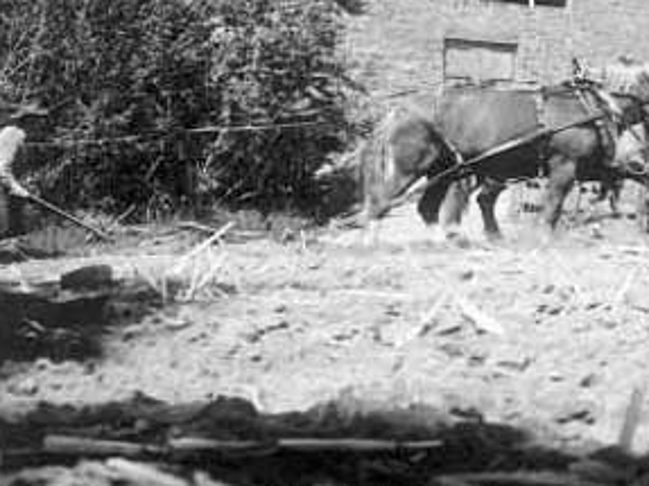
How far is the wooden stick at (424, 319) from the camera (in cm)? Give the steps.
Edge pixels: (450, 292), (401, 347)
True size ≈ 39.8 cm
Size in the image = √((450 − 401)² + (347 − 292)²) = 74 px
Focal length ≈ 1320 px
Depth = focal length × true size / size in the image = 1320 × 39.8 / 74 = 709.9 cm
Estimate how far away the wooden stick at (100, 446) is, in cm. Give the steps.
Edge pixels: (41, 443), (158, 451)
True size ≈ 38.0 cm
Size in the image = √((158 − 41)² + (451 − 443)²) = 117 px
Depth = focal length × true size / size in the image = 1320 × 38.0 / 117 = 428.7 cm
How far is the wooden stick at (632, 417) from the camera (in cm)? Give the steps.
Edge pixels: (640, 385), (623, 449)
True size ≈ 23.1 cm
Size in the image = √((640 − 623)² + (449 − 385)²) = 66 px
Depth = focal length × true size / size in the image = 1320 × 23.1 / 66 = 462.0 cm
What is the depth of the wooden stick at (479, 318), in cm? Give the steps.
Edge pixels: (454, 299), (503, 334)
True size ≈ 32.4 cm
Size in the image = √((503 − 454)² + (334 − 299)²) = 60 px
Depth = focal length × true size / size in the image = 1320 × 32.4 / 60 = 712.8 cm
